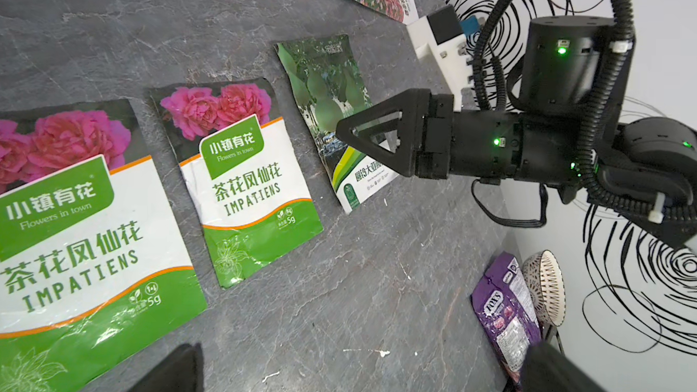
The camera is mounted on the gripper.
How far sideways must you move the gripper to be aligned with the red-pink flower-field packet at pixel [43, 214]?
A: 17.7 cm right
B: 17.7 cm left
B
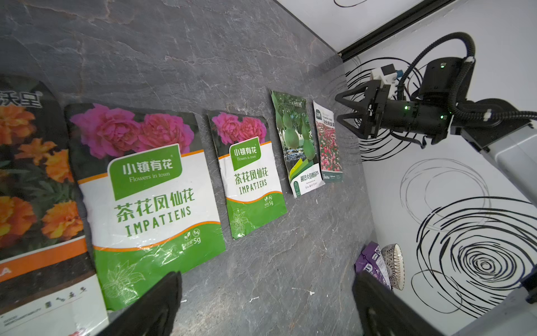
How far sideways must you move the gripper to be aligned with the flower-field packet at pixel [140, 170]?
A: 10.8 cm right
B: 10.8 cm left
B
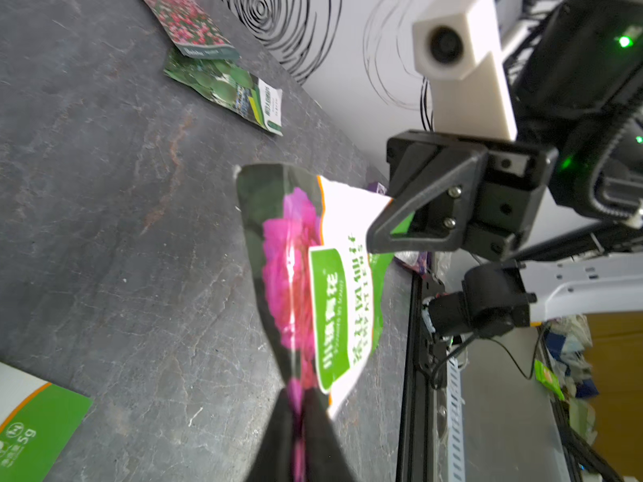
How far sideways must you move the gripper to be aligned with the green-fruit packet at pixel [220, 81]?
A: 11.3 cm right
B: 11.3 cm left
B
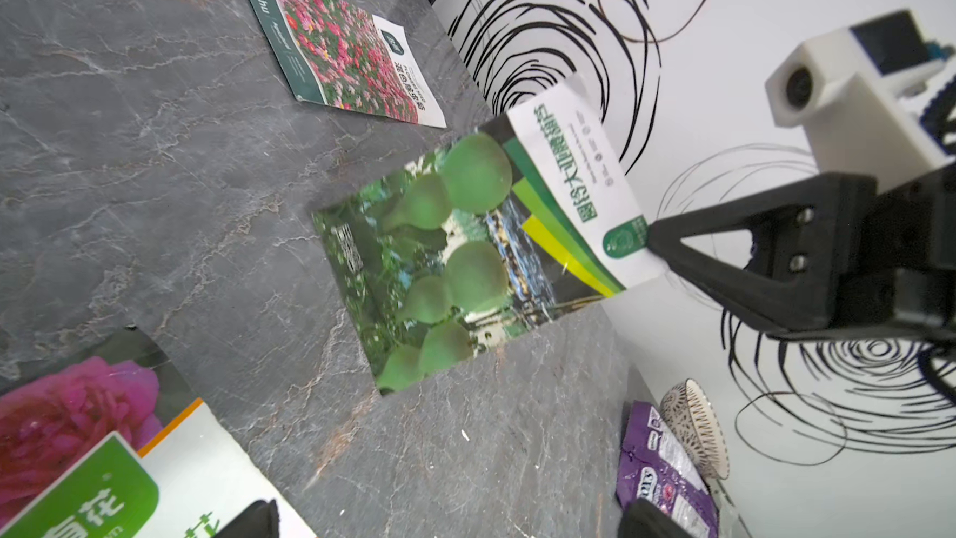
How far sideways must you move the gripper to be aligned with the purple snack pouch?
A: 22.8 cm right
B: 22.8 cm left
A
